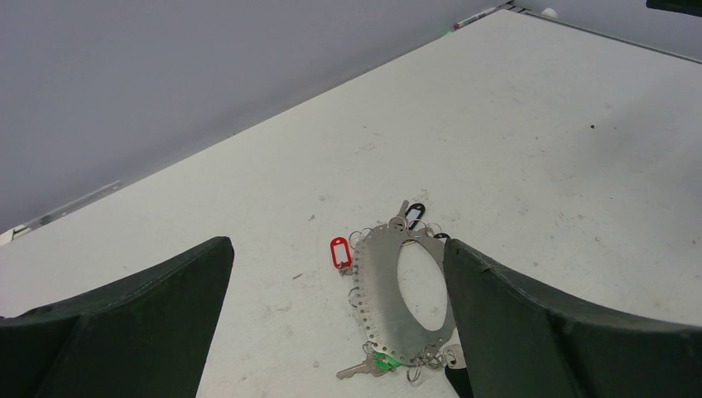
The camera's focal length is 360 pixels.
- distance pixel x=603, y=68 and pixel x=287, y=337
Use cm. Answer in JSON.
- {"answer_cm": 66.8}
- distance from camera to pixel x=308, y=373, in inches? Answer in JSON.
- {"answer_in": 14.1}
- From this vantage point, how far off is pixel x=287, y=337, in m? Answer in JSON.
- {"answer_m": 0.388}
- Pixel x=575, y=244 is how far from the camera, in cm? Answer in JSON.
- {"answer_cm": 39.9}
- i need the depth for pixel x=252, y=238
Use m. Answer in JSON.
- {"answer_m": 0.494}
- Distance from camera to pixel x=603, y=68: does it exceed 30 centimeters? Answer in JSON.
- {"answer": true}
